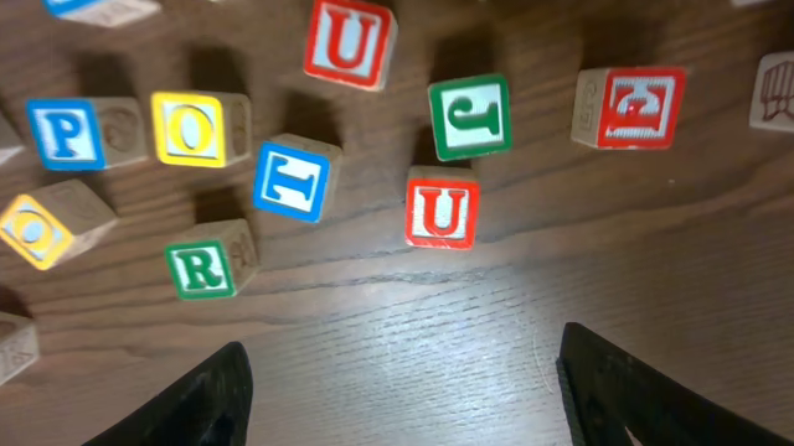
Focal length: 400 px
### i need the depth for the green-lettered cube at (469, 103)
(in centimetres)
15.8 cm, roughly.

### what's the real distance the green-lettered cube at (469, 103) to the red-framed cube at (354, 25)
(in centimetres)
Roughly 5.3 cm.

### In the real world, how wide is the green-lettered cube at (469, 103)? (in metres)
I'd say 0.030 m.

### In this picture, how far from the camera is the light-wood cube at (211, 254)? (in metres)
Its depth is about 0.186 m.

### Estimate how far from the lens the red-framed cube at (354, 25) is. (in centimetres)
I'd say 15.2 cm.

